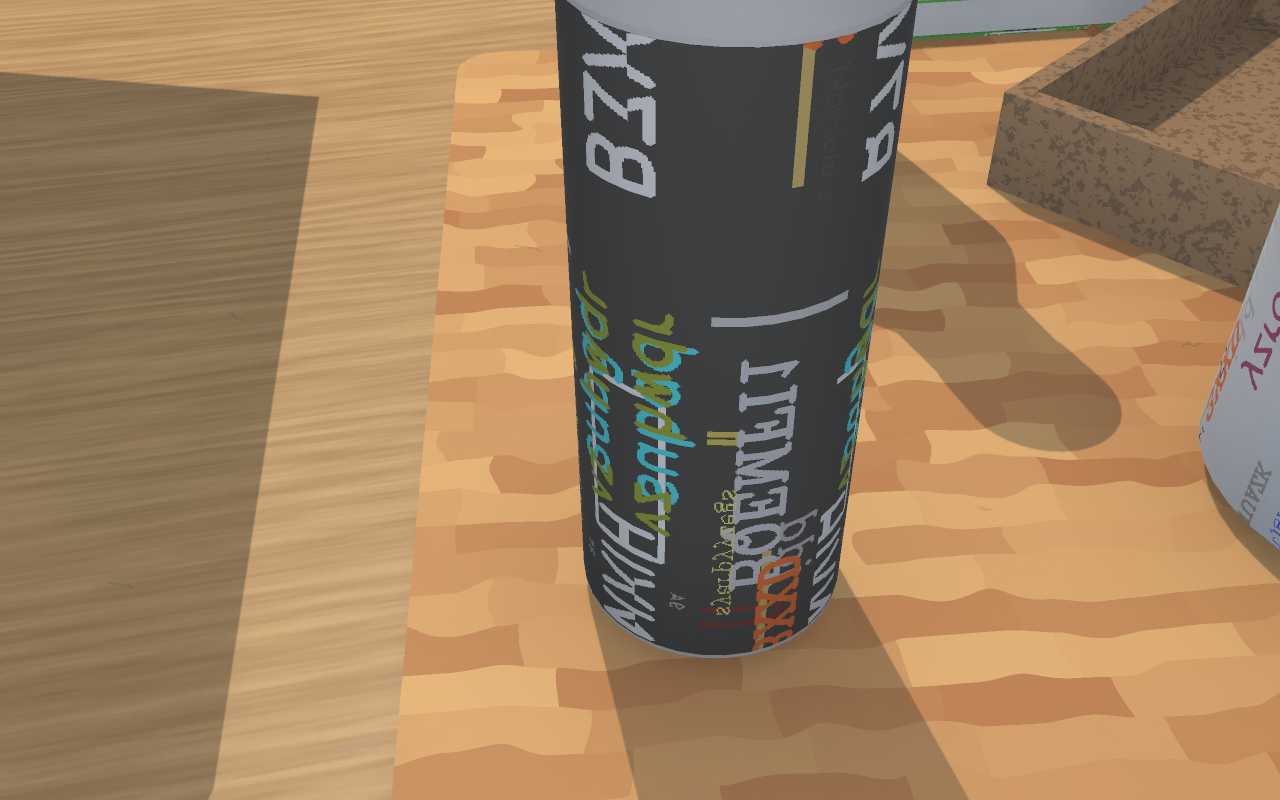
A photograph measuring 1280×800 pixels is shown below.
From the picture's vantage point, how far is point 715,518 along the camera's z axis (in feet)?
0.718

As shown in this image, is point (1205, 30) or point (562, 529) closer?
point (562, 529)

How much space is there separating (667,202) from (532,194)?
21.1 cm

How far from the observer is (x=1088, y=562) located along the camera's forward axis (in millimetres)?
267

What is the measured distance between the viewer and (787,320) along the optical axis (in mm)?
193

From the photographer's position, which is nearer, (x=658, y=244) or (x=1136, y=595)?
(x=658, y=244)

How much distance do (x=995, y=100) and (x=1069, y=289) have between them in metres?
0.113

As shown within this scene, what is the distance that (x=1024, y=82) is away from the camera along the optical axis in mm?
372

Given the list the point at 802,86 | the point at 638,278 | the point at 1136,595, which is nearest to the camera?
the point at 802,86

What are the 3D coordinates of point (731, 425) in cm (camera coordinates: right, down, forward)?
(1.5, 0.4, 20.5)

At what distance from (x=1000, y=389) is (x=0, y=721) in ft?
0.762

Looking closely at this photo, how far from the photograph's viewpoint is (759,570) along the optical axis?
9.00 inches

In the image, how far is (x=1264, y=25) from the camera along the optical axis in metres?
0.470

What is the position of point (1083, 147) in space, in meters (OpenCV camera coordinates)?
(0.126, -0.072, 0.358)

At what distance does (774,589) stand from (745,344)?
0.195 ft

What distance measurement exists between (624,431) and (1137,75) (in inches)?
11.40

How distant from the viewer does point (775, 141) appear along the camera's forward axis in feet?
0.565

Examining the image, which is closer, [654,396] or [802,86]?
[802,86]

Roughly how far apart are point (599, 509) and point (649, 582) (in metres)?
0.017

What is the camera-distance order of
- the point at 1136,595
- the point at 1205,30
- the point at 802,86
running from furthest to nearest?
the point at 1205,30
the point at 1136,595
the point at 802,86

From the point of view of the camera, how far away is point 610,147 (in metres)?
0.181

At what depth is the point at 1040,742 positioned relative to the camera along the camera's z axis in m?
0.233

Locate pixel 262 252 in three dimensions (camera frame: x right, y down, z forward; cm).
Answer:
(-10.9, -4.3, 36.2)
